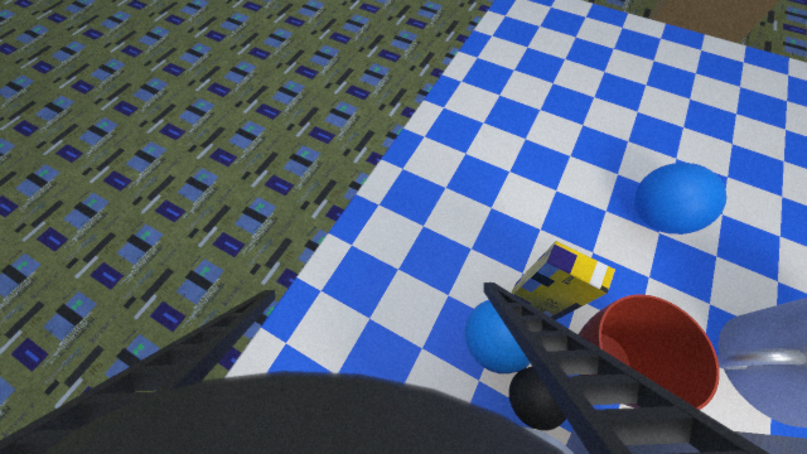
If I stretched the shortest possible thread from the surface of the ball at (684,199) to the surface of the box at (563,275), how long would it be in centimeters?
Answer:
11.6
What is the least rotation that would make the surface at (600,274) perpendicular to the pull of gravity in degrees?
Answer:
0
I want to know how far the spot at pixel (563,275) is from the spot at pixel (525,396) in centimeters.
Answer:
9.1
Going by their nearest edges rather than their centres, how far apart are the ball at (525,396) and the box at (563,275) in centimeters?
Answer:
4.3
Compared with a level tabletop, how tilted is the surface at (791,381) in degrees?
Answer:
89
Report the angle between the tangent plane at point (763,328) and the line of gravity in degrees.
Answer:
1
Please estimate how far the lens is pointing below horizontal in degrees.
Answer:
63
